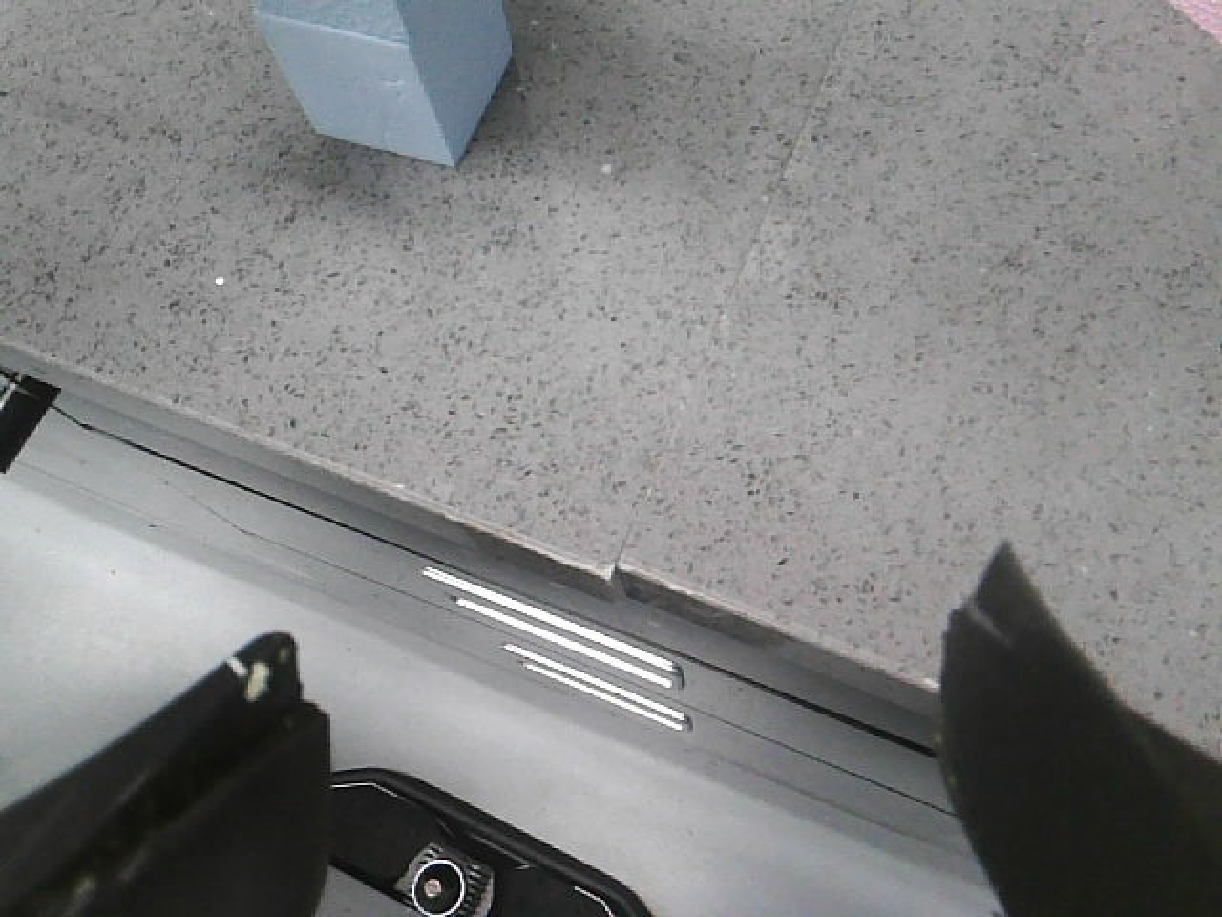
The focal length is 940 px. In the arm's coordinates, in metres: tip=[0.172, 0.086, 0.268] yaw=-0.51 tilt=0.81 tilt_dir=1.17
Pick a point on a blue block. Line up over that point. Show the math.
Blue block: pixel (388, 75)
Spot straight below the gripper: (694, 802)
Gap right in the image ≈ -0.088 m
Gap up in the image ≈ 0.226 m
Image right, in the arm's axes = (cos(yaw), sin(yaw)) = (cos(-0.51), sin(-0.51)) = (0.873, -0.488)
Image up, in the arm's axes = (-sin(yaw), cos(yaw)) = (0.488, 0.873)
Move = gap right · image right + gap up · image up = -0.088 · (0.873, -0.488) + 0.226 · (0.488, 0.873) = (0.033, 0.240) m
Goal = tip + move = (0.172, 0.086) + (0.033, 0.240) = (0.205, 0.326) m
Distance to move = √(0.033² + 0.240²) = 0.242 m
Already lined up (within 0.02 m)? 0.242 ≥ 0.02, so no
